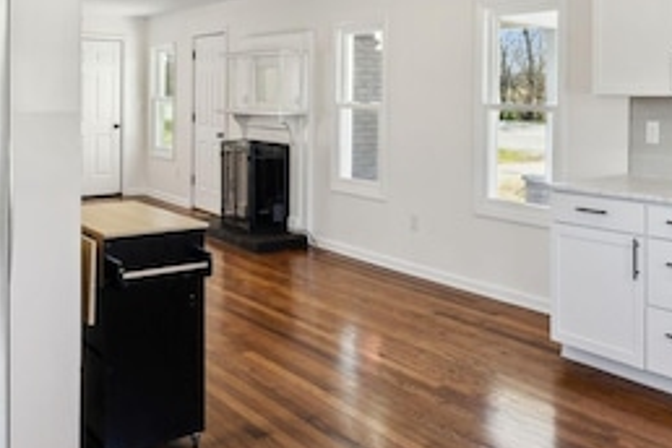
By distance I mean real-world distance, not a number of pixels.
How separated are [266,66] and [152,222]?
14.9 ft

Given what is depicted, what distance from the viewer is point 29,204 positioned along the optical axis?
2.95m

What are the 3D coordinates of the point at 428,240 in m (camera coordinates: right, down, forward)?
(0.69, 0.11, 5.86)

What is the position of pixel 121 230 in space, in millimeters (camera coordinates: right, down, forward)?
(-746, 5, 3155)

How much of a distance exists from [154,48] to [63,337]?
25.8 ft

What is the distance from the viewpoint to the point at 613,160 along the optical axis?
4.27 metres

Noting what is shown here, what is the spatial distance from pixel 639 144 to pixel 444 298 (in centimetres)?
180

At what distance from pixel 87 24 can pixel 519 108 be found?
6792mm

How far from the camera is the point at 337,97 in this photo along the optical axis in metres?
6.80

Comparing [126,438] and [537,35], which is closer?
[126,438]

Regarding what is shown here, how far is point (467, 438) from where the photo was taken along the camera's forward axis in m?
3.24

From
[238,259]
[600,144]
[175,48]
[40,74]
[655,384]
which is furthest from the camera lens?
[175,48]

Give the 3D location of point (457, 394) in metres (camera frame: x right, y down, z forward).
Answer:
(0.56, 0.75, 3.68)

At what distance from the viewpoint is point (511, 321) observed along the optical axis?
476 cm

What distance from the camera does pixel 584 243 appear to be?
3.74 metres

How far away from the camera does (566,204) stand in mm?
3832

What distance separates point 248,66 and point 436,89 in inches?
110

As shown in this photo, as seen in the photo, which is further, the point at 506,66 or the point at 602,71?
the point at 506,66

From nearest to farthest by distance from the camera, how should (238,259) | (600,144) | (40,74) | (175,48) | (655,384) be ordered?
1. (40,74)
2. (655,384)
3. (600,144)
4. (238,259)
5. (175,48)

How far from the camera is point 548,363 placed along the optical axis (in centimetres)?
401

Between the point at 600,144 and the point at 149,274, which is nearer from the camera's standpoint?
the point at 149,274

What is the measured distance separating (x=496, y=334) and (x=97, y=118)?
7309 millimetres

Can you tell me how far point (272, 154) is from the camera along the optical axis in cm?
754
